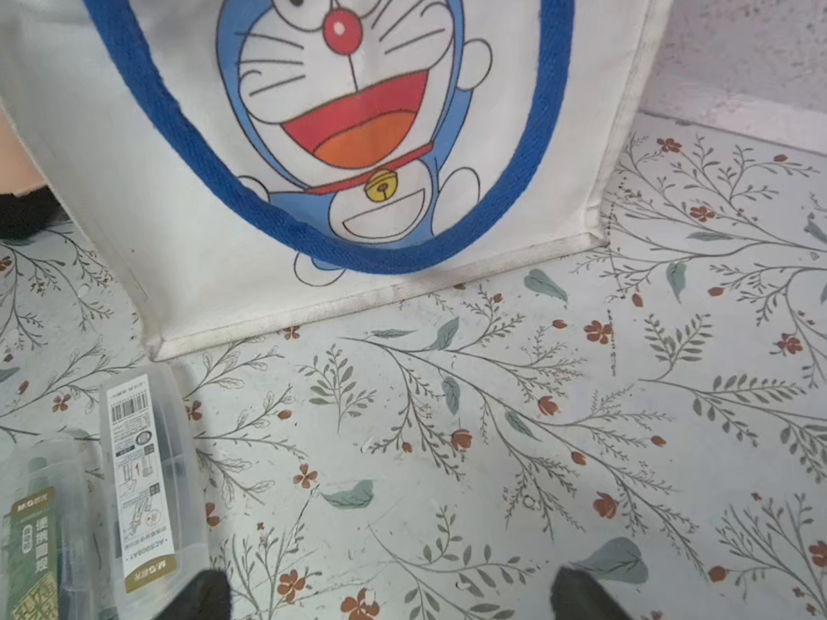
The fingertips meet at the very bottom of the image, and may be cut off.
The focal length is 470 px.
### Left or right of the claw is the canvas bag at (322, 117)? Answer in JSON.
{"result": "left"}

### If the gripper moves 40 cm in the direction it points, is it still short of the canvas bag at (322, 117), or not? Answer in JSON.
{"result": false}

